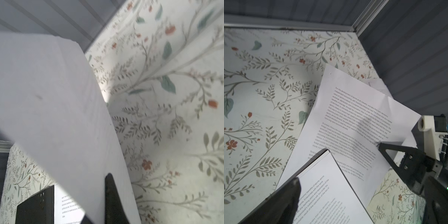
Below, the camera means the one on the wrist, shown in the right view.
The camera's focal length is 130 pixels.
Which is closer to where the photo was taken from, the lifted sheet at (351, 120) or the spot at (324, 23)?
the lifted sheet at (351, 120)
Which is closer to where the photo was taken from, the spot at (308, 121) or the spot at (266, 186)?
the spot at (266, 186)
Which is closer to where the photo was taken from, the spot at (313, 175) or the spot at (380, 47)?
the spot at (313, 175)
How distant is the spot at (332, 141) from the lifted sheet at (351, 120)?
roughly 70 mm
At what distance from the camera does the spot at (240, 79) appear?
roughly 272 mm
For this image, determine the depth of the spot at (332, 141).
roughly 299 mm
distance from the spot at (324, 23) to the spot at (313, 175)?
roughly 466 mm
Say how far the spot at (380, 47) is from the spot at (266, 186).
roughly 594 mm
